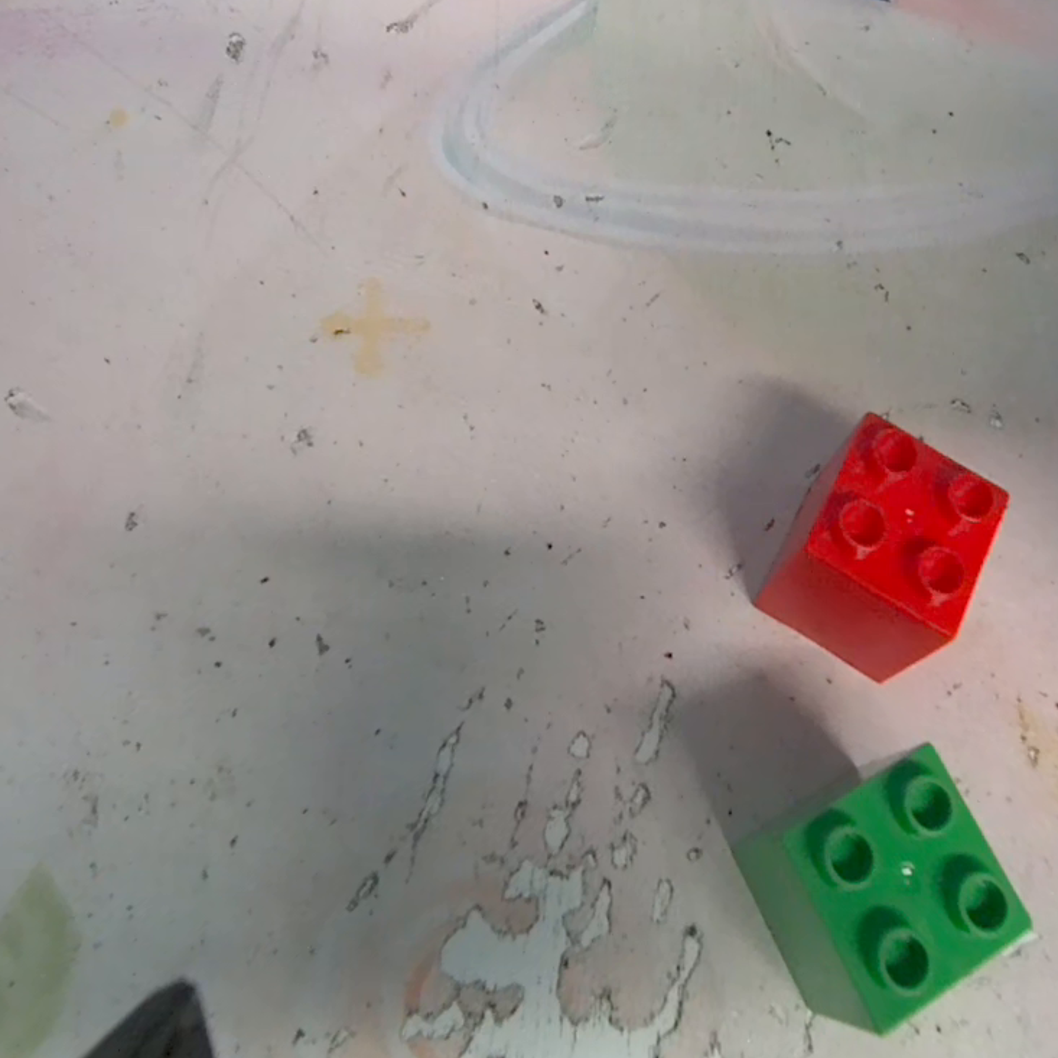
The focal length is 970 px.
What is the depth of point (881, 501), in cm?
18.5
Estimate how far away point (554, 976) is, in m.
0.185
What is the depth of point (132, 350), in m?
0.220
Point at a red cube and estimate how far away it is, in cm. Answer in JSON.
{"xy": [898, 520], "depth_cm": 18.5}
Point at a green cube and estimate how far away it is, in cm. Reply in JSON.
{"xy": [878, 881], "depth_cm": 15.9}
